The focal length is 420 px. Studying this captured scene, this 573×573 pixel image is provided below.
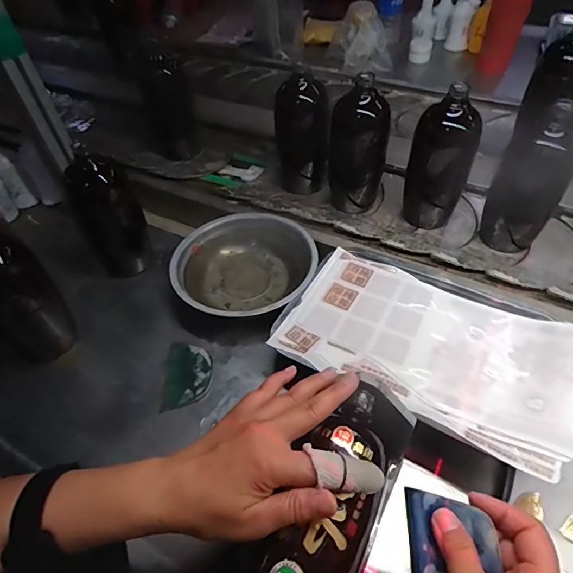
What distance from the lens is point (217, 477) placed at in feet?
0.96

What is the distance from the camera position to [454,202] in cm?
63.6

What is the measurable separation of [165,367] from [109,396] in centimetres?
7.5

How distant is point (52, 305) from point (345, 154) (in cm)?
45.7

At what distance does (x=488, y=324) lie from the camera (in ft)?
1.63

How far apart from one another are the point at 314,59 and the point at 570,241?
0.97 m

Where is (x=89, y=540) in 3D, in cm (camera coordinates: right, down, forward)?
(-14.0, 18.0, 29.8)

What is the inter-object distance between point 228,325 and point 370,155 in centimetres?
32.9

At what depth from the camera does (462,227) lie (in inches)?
25.69

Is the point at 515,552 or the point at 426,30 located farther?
the point at 426,30

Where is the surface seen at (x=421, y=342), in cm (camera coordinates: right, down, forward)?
(15.6, 6.5, 48.5)

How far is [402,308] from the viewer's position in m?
0.52

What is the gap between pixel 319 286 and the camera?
1.816ft

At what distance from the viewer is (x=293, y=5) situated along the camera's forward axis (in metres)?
1.14

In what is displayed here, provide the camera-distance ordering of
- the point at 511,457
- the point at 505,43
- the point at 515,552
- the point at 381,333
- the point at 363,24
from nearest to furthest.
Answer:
the point at 515,552, the point at 511,457, the point at 381,333, the point at 505,43, the point at 363,24

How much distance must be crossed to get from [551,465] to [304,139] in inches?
21.54

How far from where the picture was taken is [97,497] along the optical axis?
0.30 m

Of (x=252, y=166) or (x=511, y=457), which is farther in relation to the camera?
(x=252, y=166)

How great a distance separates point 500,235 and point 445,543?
458 millimetres

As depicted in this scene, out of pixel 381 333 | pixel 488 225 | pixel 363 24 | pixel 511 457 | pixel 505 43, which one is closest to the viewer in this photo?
pixel 511 457

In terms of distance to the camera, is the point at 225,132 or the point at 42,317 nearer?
the point at 42,317

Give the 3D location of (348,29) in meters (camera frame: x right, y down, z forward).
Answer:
(0.163, -0.682, 1.112)

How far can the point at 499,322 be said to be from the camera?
0.50 metres
